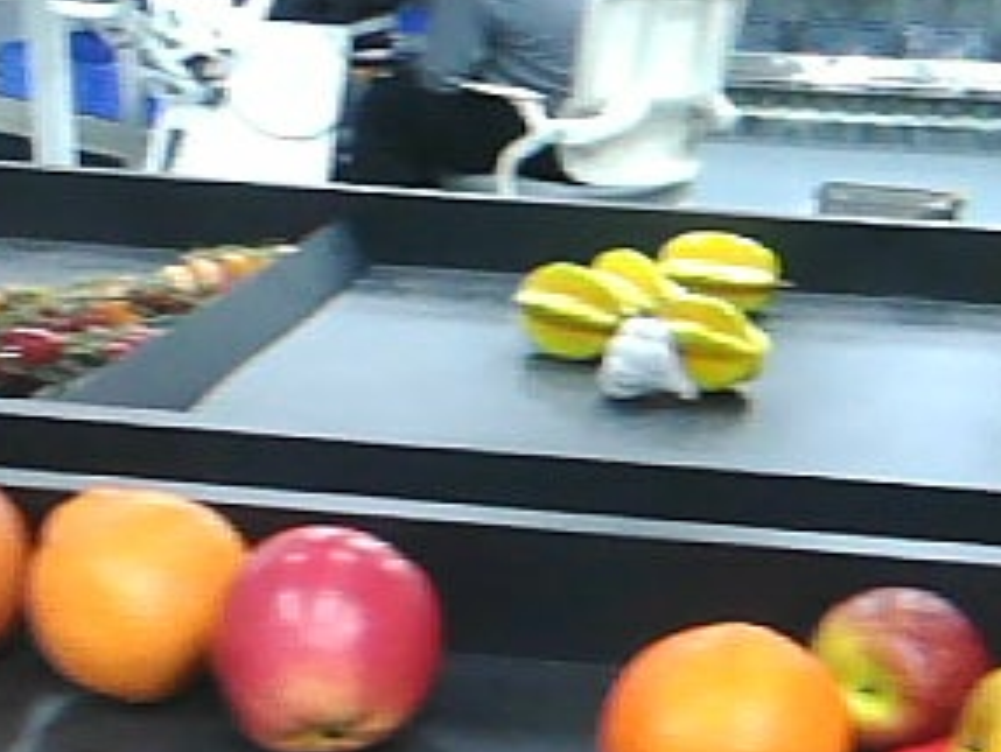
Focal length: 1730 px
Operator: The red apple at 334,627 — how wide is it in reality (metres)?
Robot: 0.094 metres.
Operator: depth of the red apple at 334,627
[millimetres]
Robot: 707 millimetres.
